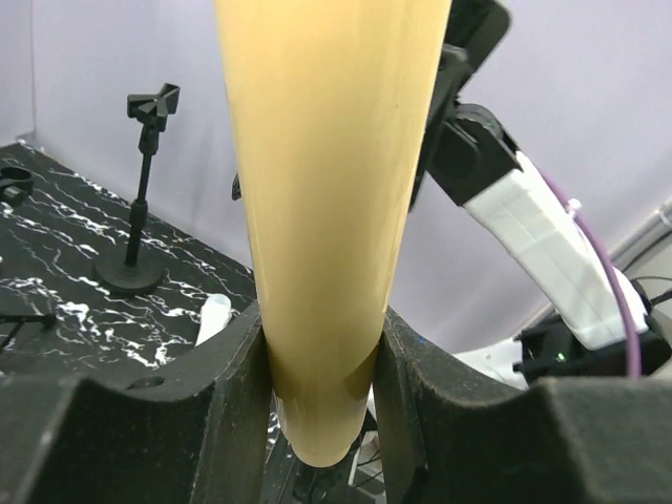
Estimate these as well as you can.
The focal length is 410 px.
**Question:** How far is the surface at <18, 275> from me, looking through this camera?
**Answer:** 0.599 m

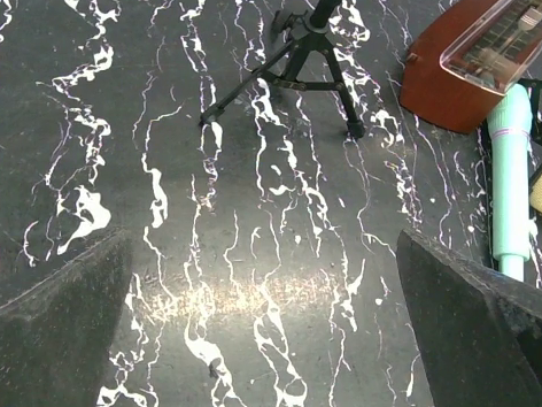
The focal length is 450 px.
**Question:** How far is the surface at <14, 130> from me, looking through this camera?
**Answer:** 0.365 m

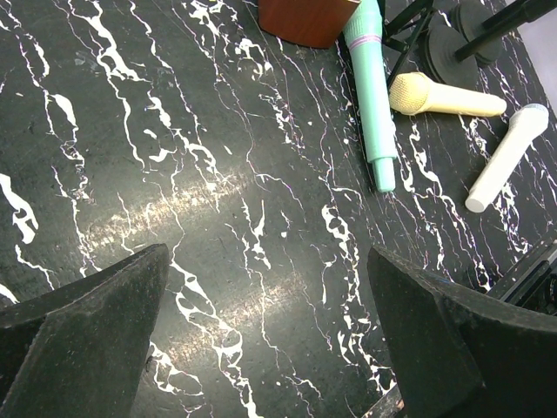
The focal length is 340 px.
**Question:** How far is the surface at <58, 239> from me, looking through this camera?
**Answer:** 0.245 m

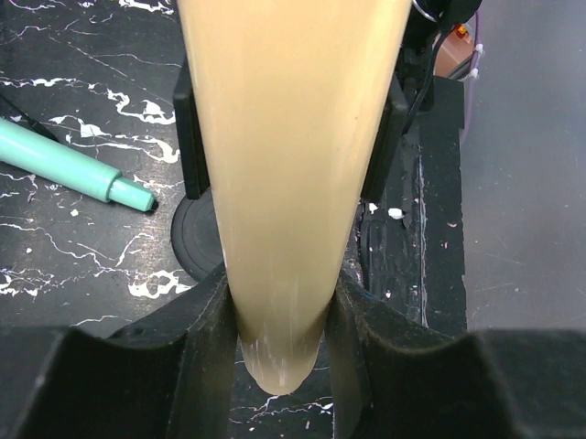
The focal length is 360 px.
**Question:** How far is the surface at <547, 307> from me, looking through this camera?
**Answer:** 0.429 m

